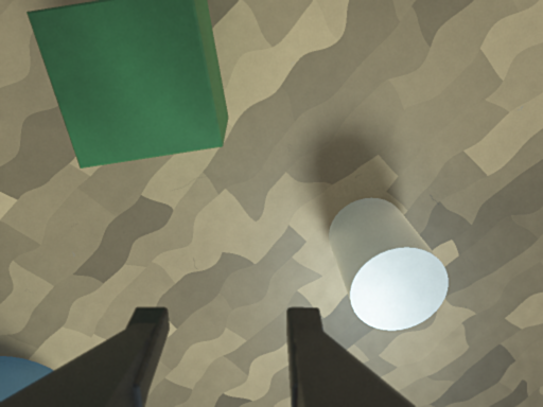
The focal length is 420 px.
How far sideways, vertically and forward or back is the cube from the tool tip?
left by 31 mm, up by 55 mm and forward by 46 mm

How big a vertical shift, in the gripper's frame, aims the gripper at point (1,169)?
up by 12 mm

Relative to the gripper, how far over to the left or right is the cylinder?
right by 55 mm

